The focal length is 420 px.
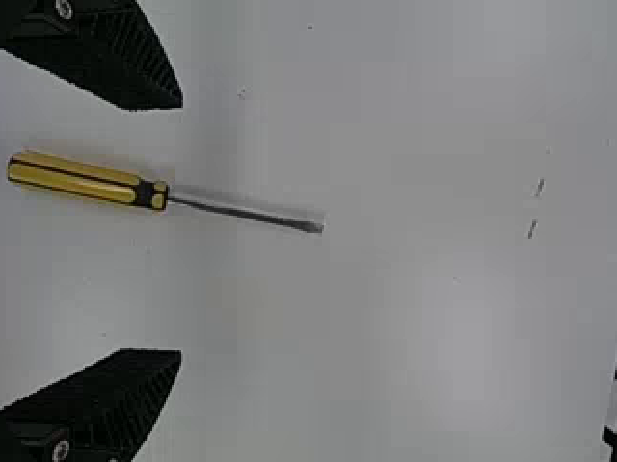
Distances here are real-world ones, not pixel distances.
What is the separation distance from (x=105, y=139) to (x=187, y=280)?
0.327 ft

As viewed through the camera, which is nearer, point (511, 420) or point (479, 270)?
point (479, 270)

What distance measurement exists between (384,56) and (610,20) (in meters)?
0.203

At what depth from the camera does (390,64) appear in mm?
283

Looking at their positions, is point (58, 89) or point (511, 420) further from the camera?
point (511, 420)

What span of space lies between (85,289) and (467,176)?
0.915 feet

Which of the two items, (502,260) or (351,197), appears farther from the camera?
(502,260)

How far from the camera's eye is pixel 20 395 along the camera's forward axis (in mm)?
273

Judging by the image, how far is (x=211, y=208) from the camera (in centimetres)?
27.2

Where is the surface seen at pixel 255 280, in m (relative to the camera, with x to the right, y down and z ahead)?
(-0.036, 0.034, 0.296)

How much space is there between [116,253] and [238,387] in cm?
13.0

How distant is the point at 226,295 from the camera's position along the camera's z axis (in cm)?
29.3

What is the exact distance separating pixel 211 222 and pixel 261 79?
0.097m

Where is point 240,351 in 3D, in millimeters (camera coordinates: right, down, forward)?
(-49, 87, 306)

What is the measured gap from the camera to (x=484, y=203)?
12.99 inches

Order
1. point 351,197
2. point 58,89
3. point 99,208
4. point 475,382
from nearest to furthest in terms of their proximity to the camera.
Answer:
1. point 58,89
2. point 99,208
3. point 351,197
4. point 475,382

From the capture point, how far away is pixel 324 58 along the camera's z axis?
272mm

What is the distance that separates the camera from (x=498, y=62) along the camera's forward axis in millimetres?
303

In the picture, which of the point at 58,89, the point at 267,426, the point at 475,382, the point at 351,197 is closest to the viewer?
the point at 58,89

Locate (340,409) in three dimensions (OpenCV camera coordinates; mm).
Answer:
(27, 146, 341)

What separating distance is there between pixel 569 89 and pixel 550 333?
22.4 centimetres

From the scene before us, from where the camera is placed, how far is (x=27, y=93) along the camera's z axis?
23.6 centimetres

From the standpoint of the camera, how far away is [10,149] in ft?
0.789
